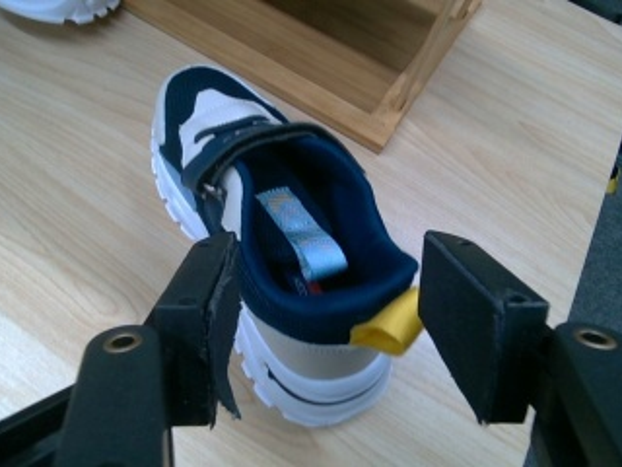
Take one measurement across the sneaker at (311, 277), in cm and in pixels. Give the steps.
True span: about 21.2 cm
Opposite edges: (211, 68), (372, 405)
Span in pixels = sqrt((372 - 211)^2 + (405 - 68)^2) = 373 px
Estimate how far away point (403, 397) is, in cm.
23.5
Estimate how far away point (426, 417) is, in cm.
23.2
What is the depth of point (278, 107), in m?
0.313
